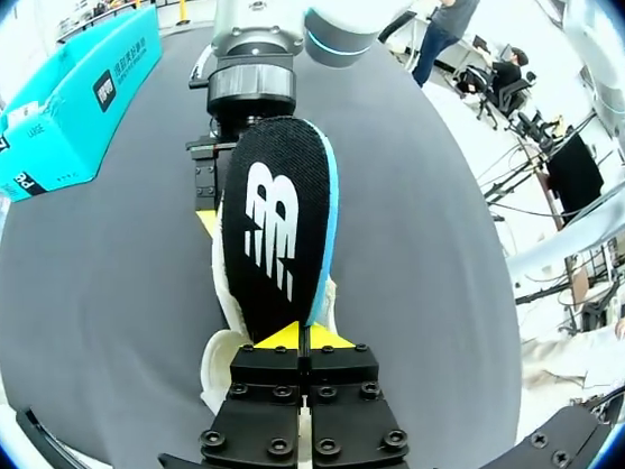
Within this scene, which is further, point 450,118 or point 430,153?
point 450,118

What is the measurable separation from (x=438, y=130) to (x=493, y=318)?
0.390 m

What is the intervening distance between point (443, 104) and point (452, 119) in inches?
9.89

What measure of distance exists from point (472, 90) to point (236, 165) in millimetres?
3527

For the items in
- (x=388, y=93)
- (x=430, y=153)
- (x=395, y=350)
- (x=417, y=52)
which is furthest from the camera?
(x=417, y=52)

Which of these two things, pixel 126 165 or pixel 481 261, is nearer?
pixel 126 165

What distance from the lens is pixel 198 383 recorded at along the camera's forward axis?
182 mm

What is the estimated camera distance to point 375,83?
0.449m

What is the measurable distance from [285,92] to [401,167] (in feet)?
0.866

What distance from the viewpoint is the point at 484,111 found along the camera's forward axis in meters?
2.445

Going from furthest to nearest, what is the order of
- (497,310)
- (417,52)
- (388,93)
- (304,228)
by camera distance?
(417,52) > (388,93) > (497,310) > (304,228)

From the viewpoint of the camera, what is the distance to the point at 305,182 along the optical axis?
10.1 centimetres

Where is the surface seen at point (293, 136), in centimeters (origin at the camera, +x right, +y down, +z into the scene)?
(-0.9, -4.6, 10.5)

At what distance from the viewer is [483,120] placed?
2295 mm

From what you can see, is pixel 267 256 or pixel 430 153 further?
pixel 430 153

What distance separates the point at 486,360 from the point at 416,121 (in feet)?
1.521

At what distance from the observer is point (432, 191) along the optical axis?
0.347m

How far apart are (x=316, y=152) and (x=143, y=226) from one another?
0.243 m

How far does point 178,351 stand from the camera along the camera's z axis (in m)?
0.191

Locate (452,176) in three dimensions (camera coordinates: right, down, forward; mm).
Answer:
(262, -107, 378)

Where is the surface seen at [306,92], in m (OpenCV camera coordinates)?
(-0.009, -0.258, 0.377)

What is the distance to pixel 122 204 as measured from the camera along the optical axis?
9.10 inches

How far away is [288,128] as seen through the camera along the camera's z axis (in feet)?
0.349
